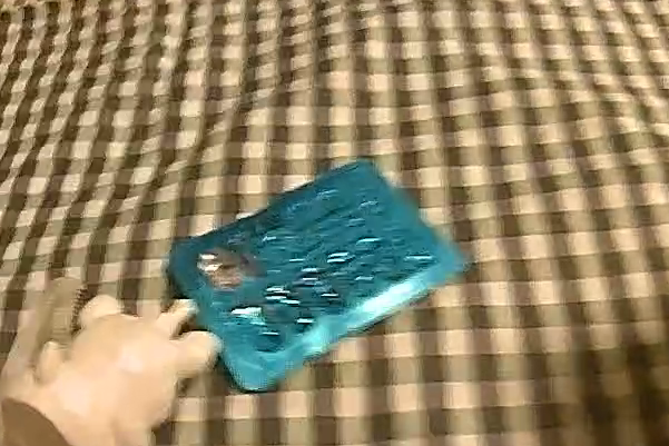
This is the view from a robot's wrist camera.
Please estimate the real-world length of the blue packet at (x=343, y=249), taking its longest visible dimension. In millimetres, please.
97 millimetres.

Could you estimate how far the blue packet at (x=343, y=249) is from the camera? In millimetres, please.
261 millimetres.

